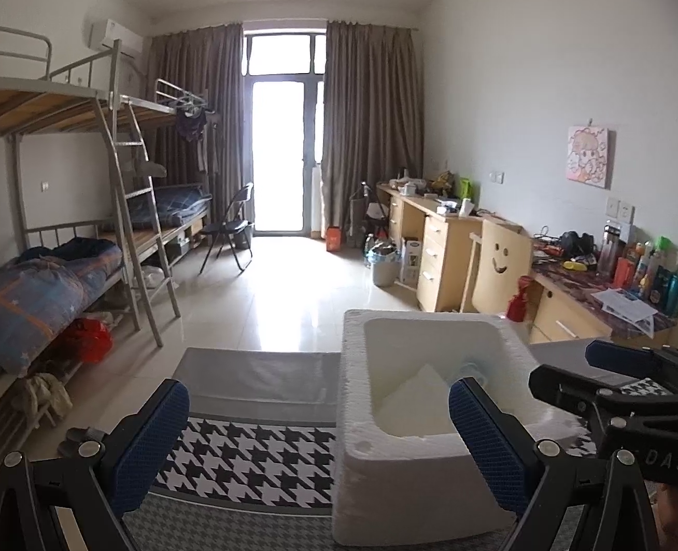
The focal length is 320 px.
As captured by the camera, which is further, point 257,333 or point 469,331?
point 257,333

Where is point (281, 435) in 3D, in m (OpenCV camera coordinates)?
(-0.068, 0.195, 0.352)

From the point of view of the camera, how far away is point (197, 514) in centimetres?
22.9

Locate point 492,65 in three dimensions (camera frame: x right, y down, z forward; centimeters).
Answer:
(122.0, -163.6, 187.8)

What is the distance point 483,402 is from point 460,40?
3.334m

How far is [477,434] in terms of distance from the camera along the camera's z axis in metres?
0.086

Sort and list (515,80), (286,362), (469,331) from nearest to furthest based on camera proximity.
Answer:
(469,331) → (286,362) → (515,80)

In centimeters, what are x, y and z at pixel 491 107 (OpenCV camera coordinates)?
(119.7, -131.1, 203.1)

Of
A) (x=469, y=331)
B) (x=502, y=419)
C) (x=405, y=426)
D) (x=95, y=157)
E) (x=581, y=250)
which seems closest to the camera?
(x=502, y=419)

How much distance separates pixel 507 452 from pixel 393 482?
0.422 ft

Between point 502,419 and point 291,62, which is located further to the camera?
point 291,62

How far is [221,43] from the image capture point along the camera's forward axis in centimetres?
286.1

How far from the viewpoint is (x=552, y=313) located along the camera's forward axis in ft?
3.014

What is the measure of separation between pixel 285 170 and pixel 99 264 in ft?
8.971

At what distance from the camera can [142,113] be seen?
1.948m

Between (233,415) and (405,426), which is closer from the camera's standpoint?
(405,426)

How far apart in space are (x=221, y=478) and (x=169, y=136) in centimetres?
397.2

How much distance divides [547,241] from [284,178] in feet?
10.125

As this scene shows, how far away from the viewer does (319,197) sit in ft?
12.452

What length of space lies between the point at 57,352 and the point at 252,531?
1.756 m

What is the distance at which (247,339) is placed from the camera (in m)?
1.850

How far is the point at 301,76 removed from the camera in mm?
3293

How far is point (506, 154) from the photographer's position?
194.8 cm
